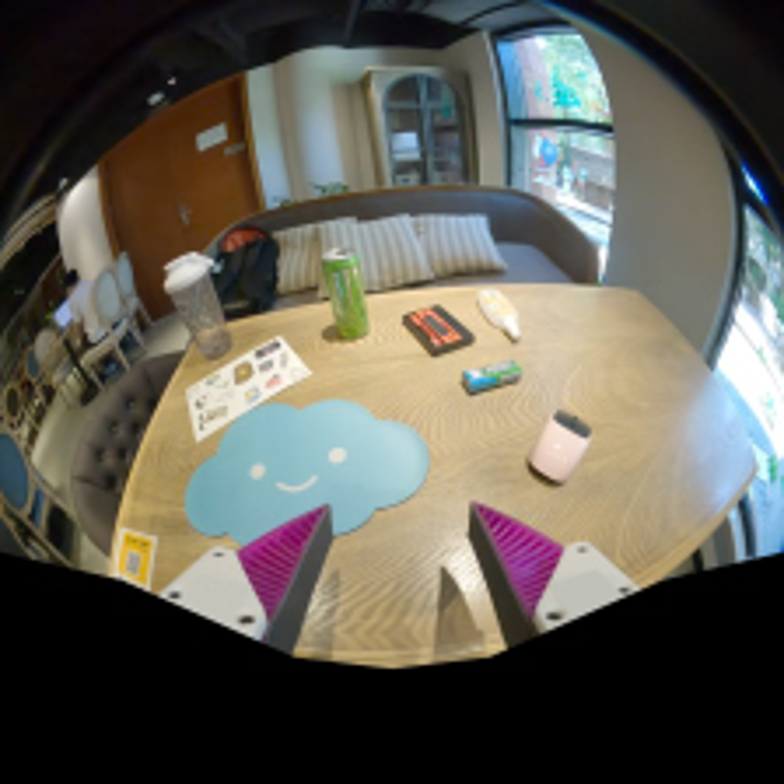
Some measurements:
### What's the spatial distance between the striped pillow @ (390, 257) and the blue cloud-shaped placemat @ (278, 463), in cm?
About 102.5 centimetres, straight-line.

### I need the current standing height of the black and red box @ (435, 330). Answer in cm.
I'd say 1.5 centimetres.

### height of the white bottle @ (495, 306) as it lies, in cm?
Its top is 2.1 centimetres up.

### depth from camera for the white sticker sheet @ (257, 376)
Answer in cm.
48.6 centimetres.

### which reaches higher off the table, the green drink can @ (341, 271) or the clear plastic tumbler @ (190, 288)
It's the clear plastic tumbler.

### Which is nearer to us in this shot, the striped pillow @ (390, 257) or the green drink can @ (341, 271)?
Closer: the green drink can

